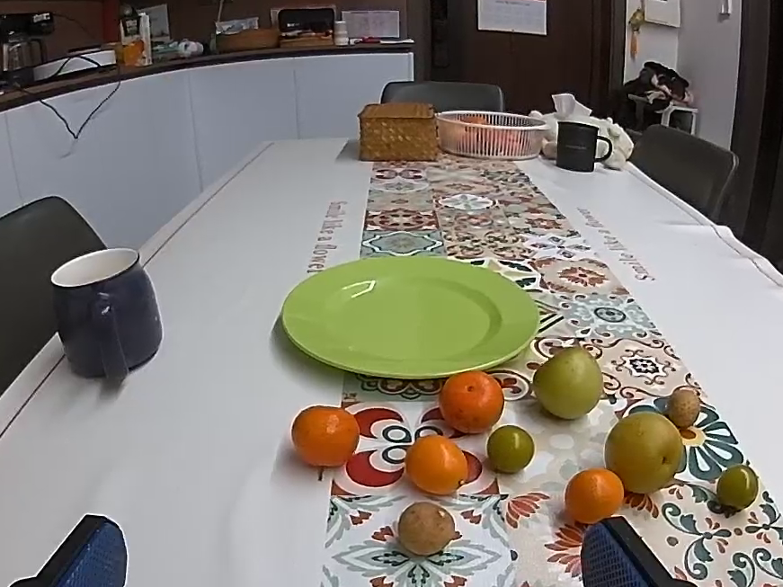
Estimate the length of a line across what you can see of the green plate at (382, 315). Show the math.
Real span ≈ 21.8 cm
Opposite edges: (281, 317), (538, 317)
Apparent span = 538 - 281 = 257 px
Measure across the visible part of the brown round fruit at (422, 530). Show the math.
Real span ≈ 2.9 cm
Opposite edges: (402, 546), (447, 511)
Apparent span = sqrt((447 - 402)^2 + (546 - 511)^2) = 57 px
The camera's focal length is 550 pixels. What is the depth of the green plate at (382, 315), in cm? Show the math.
Depth = focal length * real span / apparent span = 550 * 21.8 / 257 = 46.7 cm
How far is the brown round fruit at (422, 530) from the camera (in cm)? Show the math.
Depth = focal length * real span / apparent span = 550 * 2.9 / 57 = 28.0 cm
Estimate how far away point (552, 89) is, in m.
2.311
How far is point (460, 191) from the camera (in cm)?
86.0
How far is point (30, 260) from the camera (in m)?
0.557
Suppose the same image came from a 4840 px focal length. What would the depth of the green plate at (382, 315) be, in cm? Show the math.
Depth = focal length * real span / apparent span = 4840 * 21.8 / 257 = 410.6 cm
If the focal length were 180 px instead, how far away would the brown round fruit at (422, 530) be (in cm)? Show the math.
Depth = focal length * real span / apparent span = 180 * 2.9 / 57 = 9.2 cm
